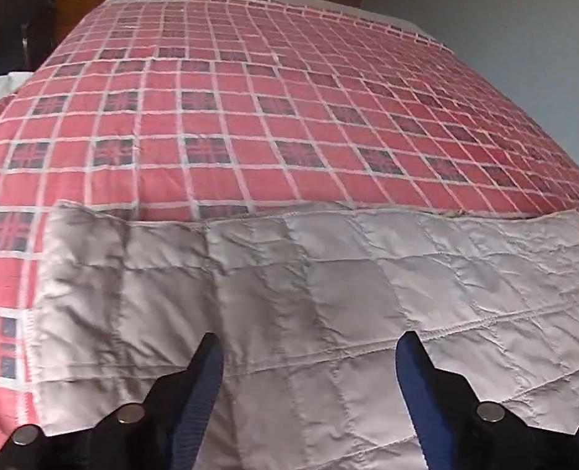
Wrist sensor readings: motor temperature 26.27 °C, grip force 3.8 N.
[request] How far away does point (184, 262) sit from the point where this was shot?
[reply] 20.9 centimetres
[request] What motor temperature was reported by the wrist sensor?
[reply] 26.27 °C
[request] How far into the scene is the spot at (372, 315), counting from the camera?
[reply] 20.6 centimetres
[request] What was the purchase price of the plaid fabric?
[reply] The photo cannot show this.
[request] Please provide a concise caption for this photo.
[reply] A two-fingered gripper is positioned before grey quilted fabric and red plaid fabric.
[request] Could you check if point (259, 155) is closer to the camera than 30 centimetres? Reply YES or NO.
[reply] NO
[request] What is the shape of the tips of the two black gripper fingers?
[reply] Rounded
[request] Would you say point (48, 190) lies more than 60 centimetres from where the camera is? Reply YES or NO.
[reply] NO
